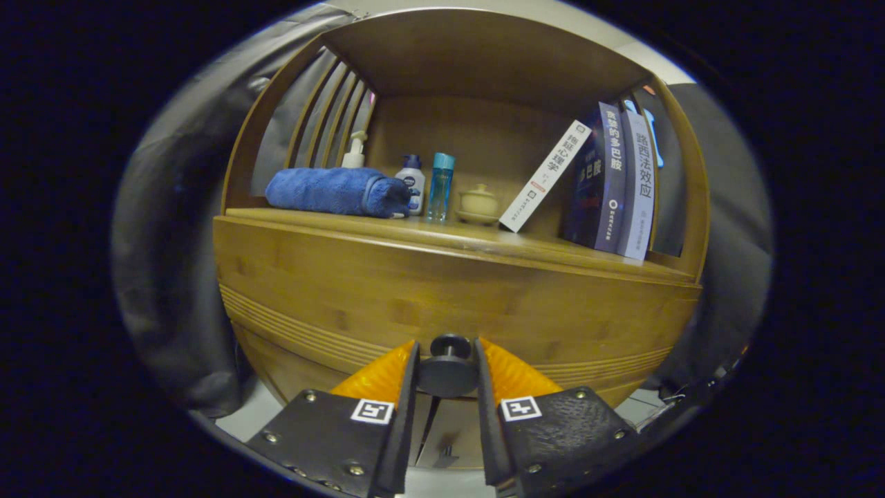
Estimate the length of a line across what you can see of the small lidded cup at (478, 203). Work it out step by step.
Actual size ≈ 6.9 cm
Edge pixels: (459, 202), (499, 205)
Size in pixels = √((499 − 459)² + (205 − 202)²) = 40 px
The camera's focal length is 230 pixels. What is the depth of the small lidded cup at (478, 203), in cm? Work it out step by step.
Distance from the camera = focal length × actual size / size in pixels = 230 × 6.9 / 40 = 39.7 cm
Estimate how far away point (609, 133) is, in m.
0.209
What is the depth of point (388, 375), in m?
0.097
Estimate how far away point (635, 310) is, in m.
0.141
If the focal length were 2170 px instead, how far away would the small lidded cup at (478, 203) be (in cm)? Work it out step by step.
Distance from the camera = focal length × actual size / size in pixels = 2170 × 6.9 / 40 = 374.3 cm
